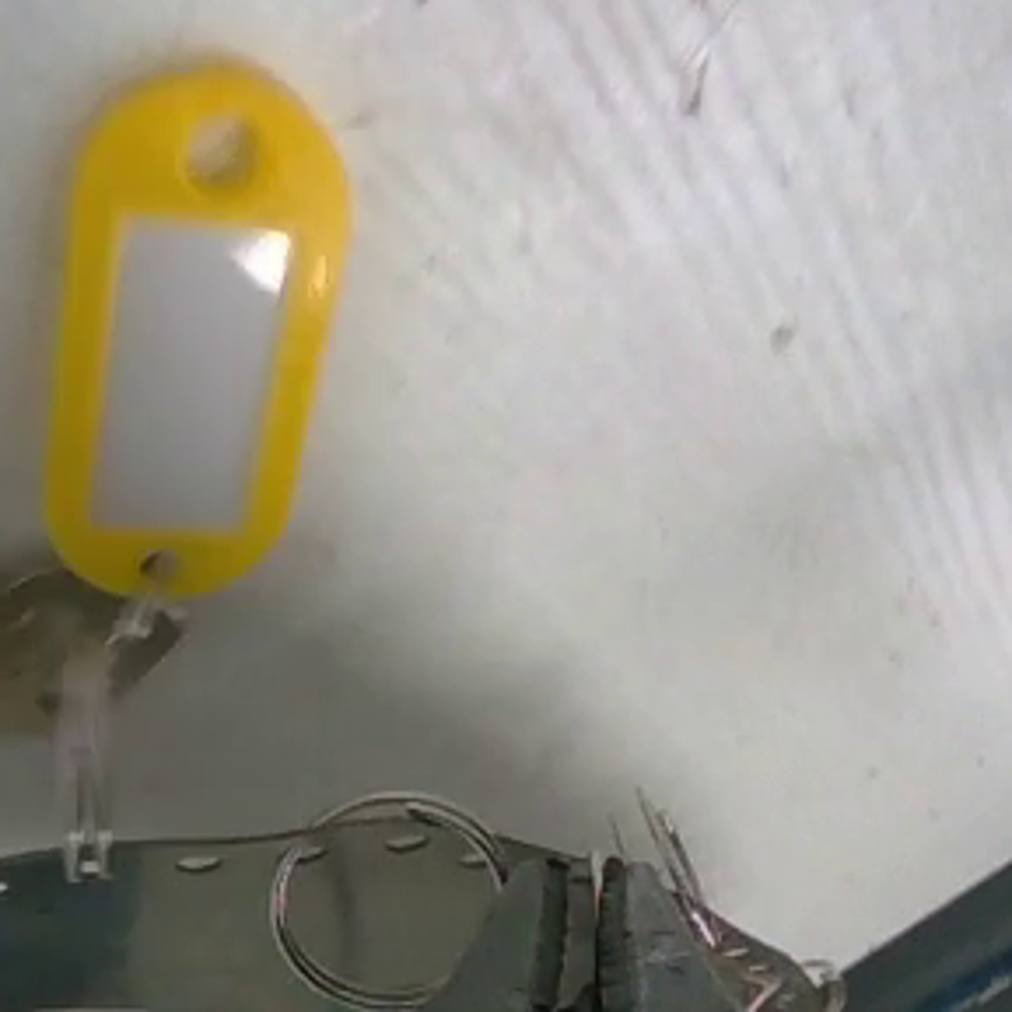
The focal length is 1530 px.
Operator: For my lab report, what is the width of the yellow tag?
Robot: 22 mm
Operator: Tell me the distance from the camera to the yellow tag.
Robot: 119 mm
